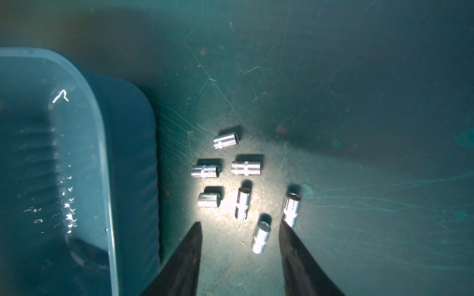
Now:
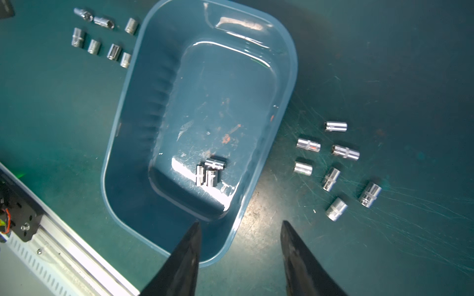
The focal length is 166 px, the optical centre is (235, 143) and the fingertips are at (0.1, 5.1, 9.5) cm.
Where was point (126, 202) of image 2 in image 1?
out of view
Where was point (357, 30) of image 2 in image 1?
[215, 12]
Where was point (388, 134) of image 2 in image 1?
[291, 129]
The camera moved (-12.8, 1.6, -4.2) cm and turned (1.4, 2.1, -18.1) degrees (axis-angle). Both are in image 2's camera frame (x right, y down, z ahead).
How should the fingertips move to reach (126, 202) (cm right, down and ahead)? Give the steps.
Same point in image 1: out of view, so can't triangulate
Estimated depth ~ 20.8 cm
Right of the camera ~ -13.7 cm
Down from the camera ~ 7.0 cm
Offset = (right, down, depth) - fingertips = (-13.7, 7.0, 20.8) - (0.1, 5.1, 9.5) = (-13.8, 1.9, 11.3) cm
Would closing now pinch that exact spot? no
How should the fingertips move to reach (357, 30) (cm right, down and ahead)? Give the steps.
Same point in image 1: (215, 12)
Lens distortion: small
With the camera's turn undone = (215, 12) rotated by (-1.4, -2.1, 18.1) degrees = (250, 18)
Disparity in x = 250 - 357 = -107 px
Pixels from centre = 250 - 235 = 15 px
Depth = (focal length * move right - pixels from centre * move ahead) / disparity = (166 * (-12.8) - 15 * (-4.2)) / (-107) = (-2124.8 - (-63)) / (-107) = -2061.8 / (-107) = 19.3 cm
Right of the camera ~ 14.2 cm
Down from the camera ~ -12.2 cm
Offset = (right, down, depth) - fingertips = (14.2, -12.2, 19.3) - (0.1, 5.1, 9.5) = (14.1, -17.3, 9.8) cm
Would closing now pinch that exact spot? no
